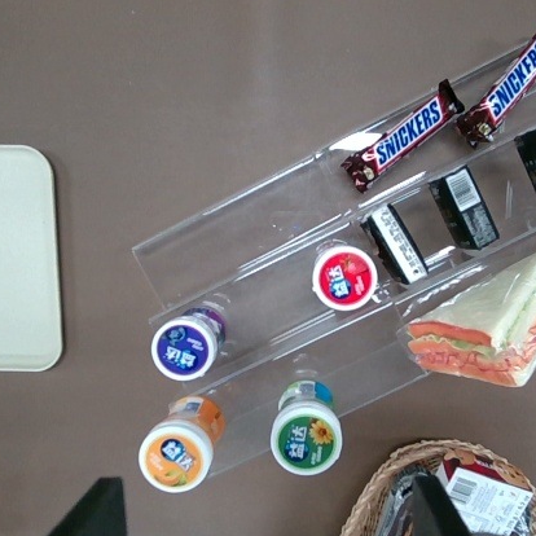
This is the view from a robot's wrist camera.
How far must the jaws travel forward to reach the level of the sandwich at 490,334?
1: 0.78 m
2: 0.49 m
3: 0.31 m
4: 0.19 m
4
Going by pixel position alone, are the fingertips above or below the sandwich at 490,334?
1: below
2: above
1
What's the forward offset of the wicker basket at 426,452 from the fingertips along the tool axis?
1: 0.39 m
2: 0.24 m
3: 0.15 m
1
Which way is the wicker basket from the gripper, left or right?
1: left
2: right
2
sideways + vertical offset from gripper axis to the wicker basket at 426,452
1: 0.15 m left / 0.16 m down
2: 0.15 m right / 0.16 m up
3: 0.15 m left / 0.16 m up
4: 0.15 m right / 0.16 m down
4
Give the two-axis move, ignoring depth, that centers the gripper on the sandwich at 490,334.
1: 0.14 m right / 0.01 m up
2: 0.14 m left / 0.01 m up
1
